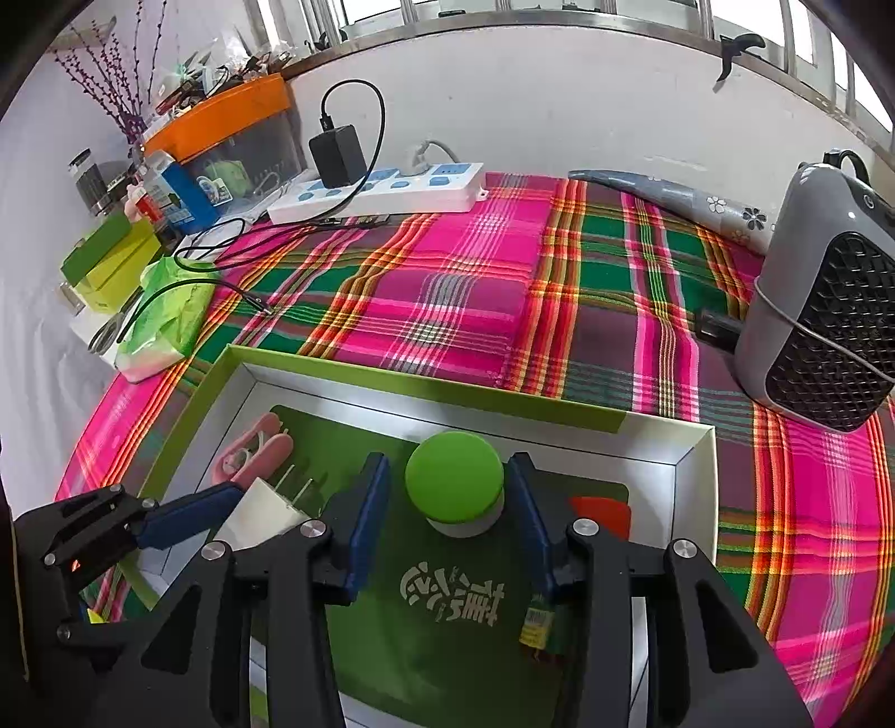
Input: Before I do anything, I need to know how wide the green-capped jar is. Give it in cm.
Output: 3.3
Input: How far would I have to move to get from the shallow green-rimmed box at column 392, row 381 to the white plug charger at column 263, row 513 in a straight line? Give it in cm.
Output: 8.0
Input: I'd like the distance from the camera to the pink clip. Give it in cm.
Output: 14.9
Input: In three-dimensional space, how far apart are the pink clip at column 252, row 454 and the green-capped jar at column 455, row 485? Give it in cm.
Output: 10.7
